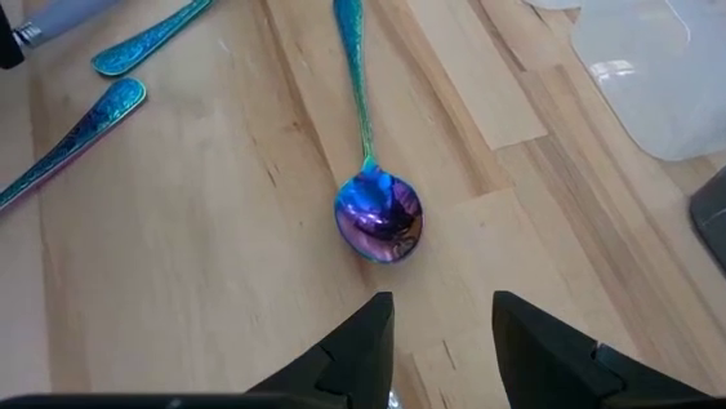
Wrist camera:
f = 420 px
Measure how far the teal spoon at pixel [374, 213] is from the gripper's fingertips.
Answer: Around 9.2 centimeters.
